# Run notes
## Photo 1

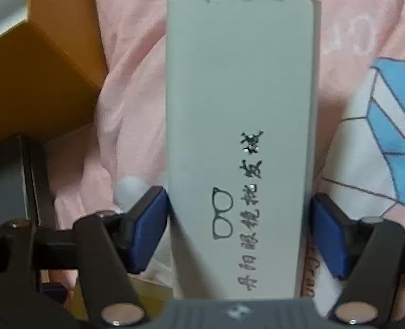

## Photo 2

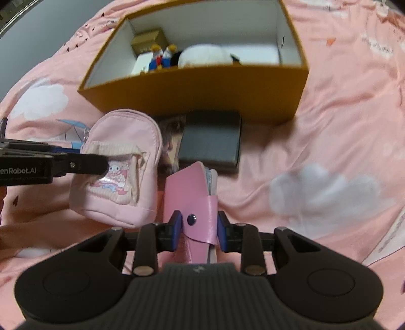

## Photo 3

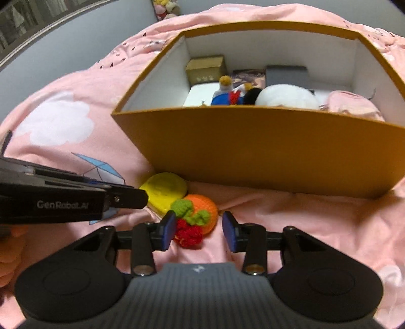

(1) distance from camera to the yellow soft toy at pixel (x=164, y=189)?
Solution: 21.0 centimetres
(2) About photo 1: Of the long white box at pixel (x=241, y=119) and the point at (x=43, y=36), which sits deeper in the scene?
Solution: the point at (x=43, y=36)
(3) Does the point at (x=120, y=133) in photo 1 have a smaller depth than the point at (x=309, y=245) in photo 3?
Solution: no
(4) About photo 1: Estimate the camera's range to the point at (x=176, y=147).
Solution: 12.7 centimetres
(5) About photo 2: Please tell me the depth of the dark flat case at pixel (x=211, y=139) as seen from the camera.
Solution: 22.8 centimetres
